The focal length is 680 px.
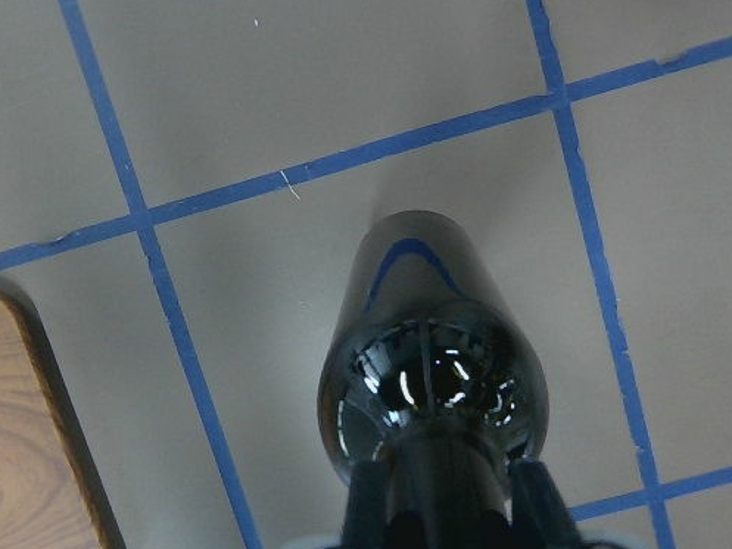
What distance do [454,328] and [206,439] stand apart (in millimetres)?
256

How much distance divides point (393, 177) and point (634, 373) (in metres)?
0.178

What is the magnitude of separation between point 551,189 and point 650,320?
9.5 cm

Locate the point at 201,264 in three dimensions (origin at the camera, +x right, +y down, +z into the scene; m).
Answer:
(-0.094, -0.006, 0.395)

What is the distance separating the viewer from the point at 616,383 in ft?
1.277

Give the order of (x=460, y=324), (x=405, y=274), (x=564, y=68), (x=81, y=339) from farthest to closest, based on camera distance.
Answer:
(x=81, y=339) > (x=564, y=68) > (x=405, y=274) > (x=460, y=324)

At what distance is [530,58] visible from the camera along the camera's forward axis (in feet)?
1.173

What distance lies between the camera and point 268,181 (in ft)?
1.256

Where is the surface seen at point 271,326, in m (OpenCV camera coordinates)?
(-0.054, 0.030, 0.400)

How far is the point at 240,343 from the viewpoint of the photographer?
15.88 inches

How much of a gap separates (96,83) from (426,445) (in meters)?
0.304

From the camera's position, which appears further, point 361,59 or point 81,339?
point 81,339

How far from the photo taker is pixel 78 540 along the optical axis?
17.10 inches

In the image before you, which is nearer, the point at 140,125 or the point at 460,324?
the point at 460,324

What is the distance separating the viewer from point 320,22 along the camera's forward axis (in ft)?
1.191

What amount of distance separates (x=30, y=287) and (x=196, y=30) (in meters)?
0.178

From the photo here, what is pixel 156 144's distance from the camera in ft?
1.259

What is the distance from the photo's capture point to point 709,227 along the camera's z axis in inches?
14.46

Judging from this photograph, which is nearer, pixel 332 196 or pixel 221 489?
pixel 332 196

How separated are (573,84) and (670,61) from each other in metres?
0.053

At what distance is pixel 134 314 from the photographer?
1.328ft

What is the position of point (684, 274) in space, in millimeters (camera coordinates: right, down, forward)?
(179, 0, 374)

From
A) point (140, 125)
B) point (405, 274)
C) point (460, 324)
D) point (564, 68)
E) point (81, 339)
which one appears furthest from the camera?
point (81, 339)
